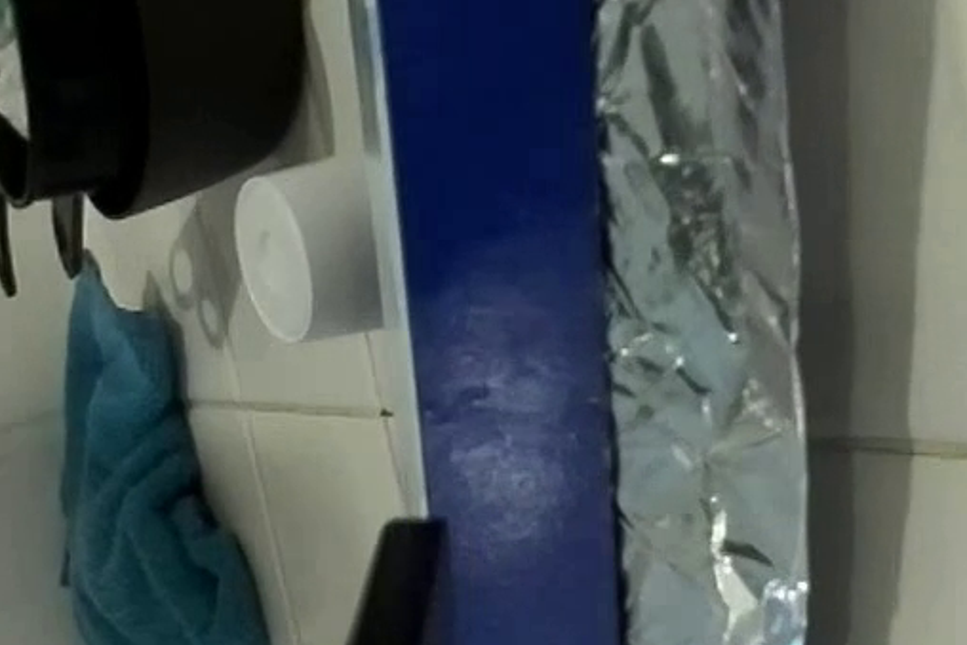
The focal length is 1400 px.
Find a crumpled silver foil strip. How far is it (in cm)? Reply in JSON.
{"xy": [699, 341], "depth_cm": 22.0}
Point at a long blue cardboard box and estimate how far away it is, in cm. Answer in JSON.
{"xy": [501, 170], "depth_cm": 21.1}
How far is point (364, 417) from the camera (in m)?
0.409
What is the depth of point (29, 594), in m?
0.594
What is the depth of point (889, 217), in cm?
22.3
